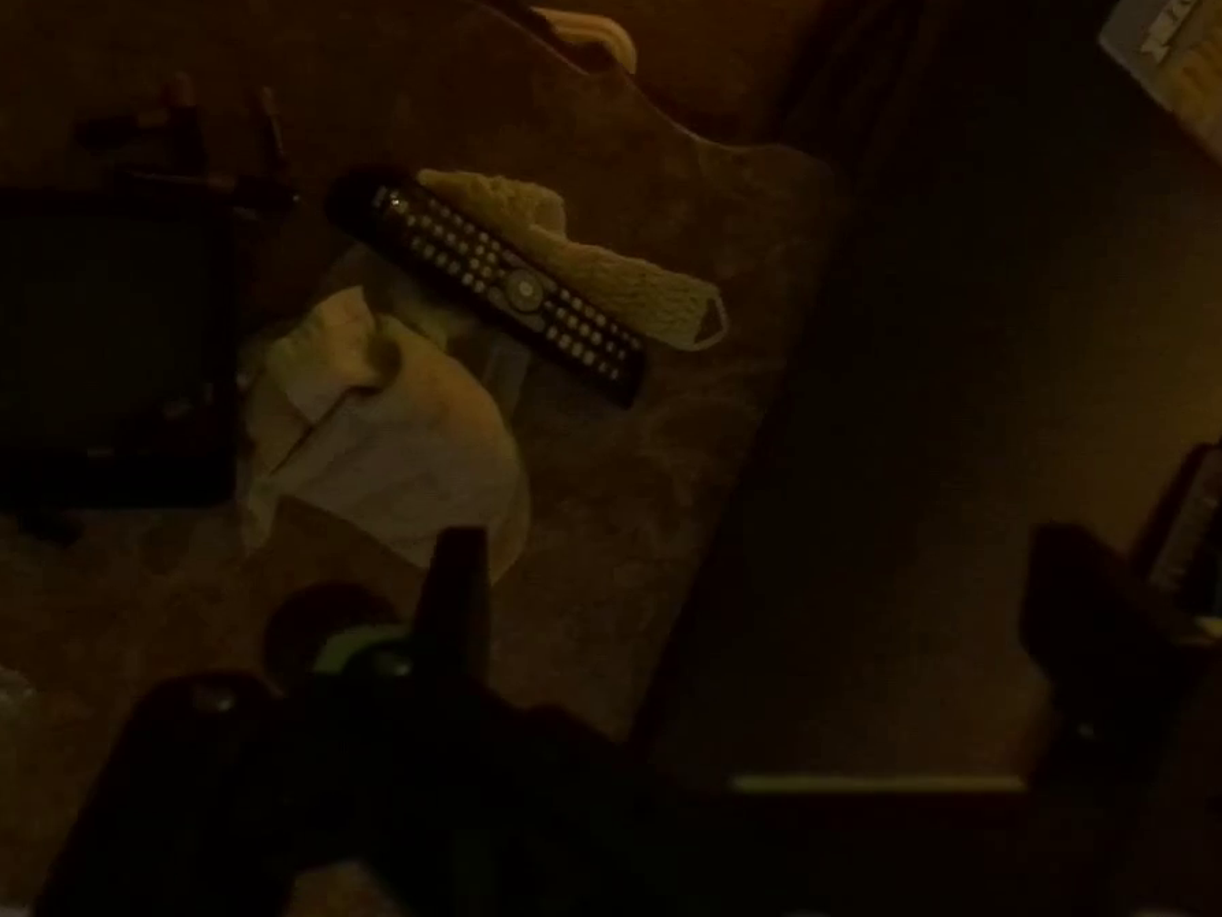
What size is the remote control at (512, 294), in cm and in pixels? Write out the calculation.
True span ≈ 21.1 cm
Endpoints: (339, 177), (639, 380)
Span in the image = √((639 − 339)² + (380 − 177)²) = 362 px
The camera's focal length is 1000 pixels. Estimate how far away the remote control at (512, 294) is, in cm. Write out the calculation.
Depth = focal length × true span / span in the image = 1000 × 21.1 / 362 = 58.3 cm
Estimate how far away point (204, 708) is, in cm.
10.5
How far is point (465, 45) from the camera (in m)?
0.570
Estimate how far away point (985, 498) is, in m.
0.583
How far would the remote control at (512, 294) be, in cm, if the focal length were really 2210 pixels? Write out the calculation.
Depth = focal length × true span / span in the image = 2210 × 21.1 / 362 = 128.8 cm
